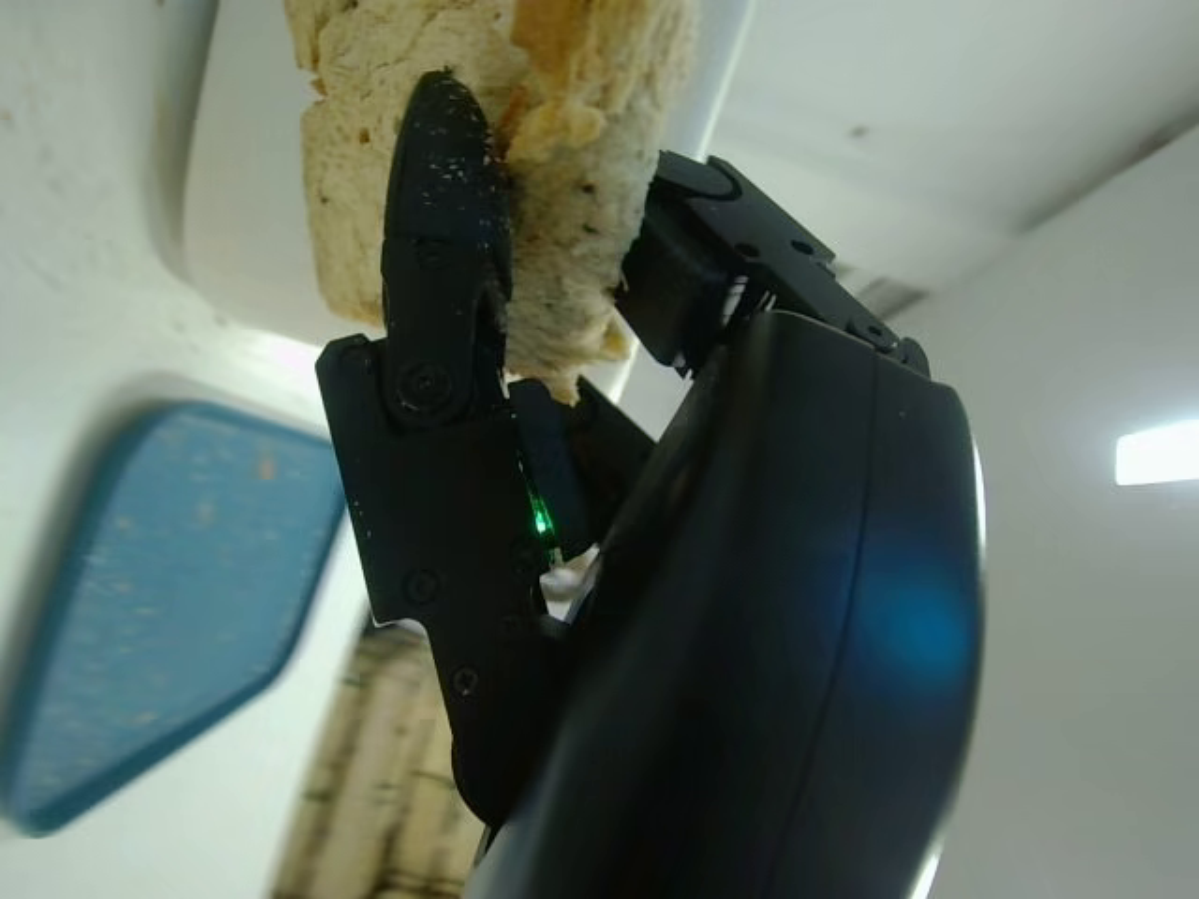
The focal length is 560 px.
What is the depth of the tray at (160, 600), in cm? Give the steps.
True size ≈ 16.9 cm
Opposite edges: (95, 805), (248, 415)
Apparent size = √((248 - 95)² + (805 - 415)²) = 419 px
Distance = focal length × true size / apparent size = 560 × 16.9 / 419 = 22.6 cm
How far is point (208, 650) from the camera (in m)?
0.291
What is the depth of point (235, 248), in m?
0.183
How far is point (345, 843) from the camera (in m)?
2.592
